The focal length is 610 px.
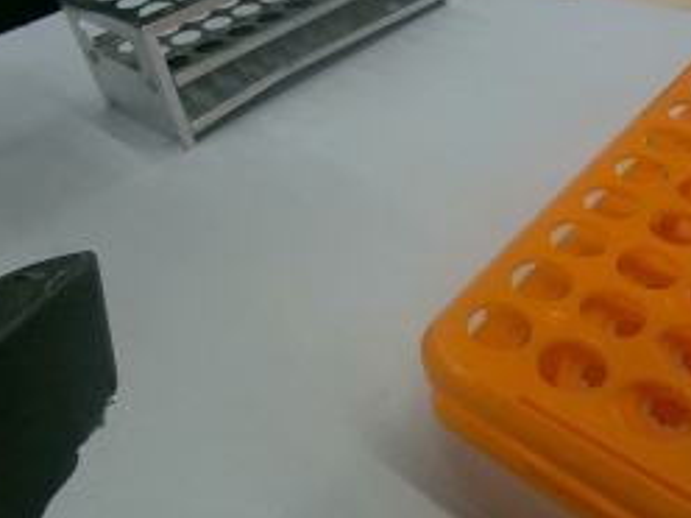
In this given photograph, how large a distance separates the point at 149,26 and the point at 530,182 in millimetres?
208

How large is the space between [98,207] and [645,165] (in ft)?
0.871

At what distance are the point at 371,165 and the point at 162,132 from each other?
13.6 centimetres

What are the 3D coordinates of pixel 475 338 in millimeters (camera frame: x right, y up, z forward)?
(37, -23, 170)

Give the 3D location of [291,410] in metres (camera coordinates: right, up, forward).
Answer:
(-0.019, -0.054, 0.216)

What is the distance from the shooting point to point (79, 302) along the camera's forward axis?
7.8 cm

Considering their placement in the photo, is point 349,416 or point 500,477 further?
point 349,416

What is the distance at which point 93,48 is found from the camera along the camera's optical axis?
37.6cm

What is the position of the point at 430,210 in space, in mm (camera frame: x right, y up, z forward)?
(41, 23, 288)

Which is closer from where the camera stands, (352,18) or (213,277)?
(213,277)

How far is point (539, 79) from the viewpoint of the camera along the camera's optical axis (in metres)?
0.364

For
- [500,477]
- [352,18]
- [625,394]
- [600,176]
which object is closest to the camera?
[625,394]

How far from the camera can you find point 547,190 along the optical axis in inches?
11.26

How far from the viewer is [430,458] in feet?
0.639

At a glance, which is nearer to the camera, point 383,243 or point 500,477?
point 500,477

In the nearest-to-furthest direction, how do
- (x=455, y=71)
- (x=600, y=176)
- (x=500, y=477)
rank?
(x=500, y=477) → (x=600, y=176) → (x=455, y=71)

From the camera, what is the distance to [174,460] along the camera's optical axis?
0.208m

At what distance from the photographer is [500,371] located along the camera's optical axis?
0.517ft

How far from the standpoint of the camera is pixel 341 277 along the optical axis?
0.864ft

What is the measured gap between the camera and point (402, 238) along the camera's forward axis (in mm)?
276

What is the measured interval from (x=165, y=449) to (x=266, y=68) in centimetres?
24.9

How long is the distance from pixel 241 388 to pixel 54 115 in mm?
283

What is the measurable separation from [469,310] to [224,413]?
10.0 centimetres
